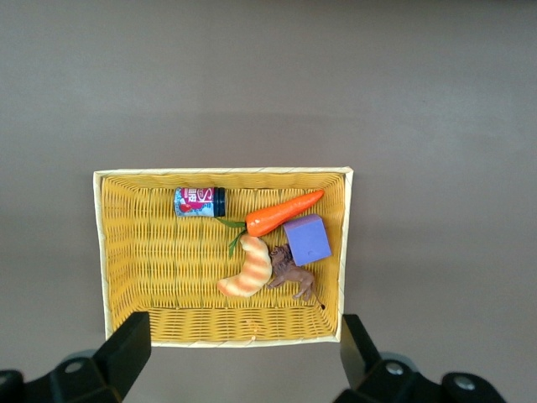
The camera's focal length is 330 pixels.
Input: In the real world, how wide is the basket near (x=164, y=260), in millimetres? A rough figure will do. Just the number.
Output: 383
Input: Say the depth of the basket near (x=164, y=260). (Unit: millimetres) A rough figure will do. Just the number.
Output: 566
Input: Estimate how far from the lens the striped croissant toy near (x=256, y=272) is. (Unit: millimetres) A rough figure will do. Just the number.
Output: 539
